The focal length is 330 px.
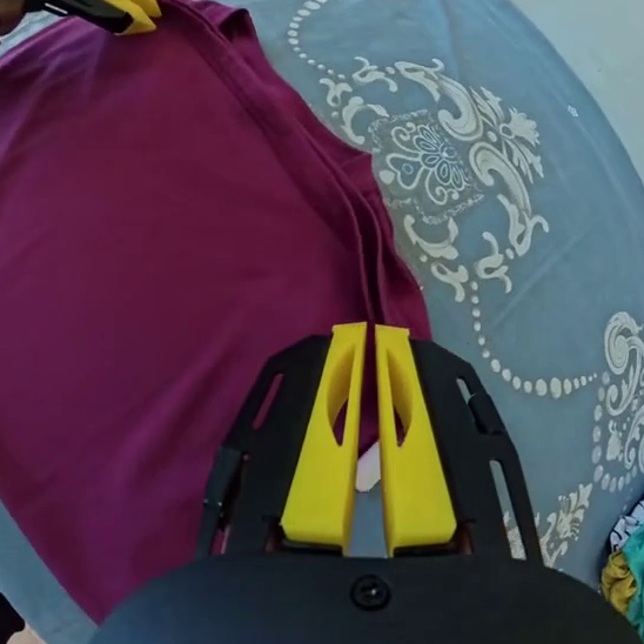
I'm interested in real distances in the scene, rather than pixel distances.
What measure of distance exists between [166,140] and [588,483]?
56.9 cm

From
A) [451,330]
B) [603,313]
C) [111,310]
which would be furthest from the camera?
[603,313]

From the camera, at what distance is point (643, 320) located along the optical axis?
349 mm

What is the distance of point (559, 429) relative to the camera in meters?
0.280

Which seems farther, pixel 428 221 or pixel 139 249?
pixel 428 221

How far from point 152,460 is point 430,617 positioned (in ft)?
0.695

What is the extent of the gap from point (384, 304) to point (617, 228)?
0.443 meters

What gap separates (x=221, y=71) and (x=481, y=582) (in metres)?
0.384

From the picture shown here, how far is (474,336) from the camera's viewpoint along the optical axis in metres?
0.275

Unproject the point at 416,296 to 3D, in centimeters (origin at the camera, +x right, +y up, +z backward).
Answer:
(7.3, 2.0, -24.7)

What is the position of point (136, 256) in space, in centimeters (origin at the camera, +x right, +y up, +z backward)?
(-13.7, 4.8, -22.2)

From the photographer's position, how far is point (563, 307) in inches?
12.16

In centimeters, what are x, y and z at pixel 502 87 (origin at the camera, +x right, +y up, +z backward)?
(24.2, 34.0, -35.3)

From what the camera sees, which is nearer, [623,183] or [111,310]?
[111,310]

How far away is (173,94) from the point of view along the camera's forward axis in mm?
250

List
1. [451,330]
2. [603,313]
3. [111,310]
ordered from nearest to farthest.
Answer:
1. [111,310]
2. [451,330]
3. [603,313]

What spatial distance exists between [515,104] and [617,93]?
0.331m

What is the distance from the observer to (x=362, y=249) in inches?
9.67

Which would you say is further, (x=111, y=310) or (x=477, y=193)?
(x=477, y=193)

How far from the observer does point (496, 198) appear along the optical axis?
31.2 cm

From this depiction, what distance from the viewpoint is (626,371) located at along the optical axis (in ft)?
1.061

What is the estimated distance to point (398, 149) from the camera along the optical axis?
294mm

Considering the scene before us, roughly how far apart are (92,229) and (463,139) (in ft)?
1.221
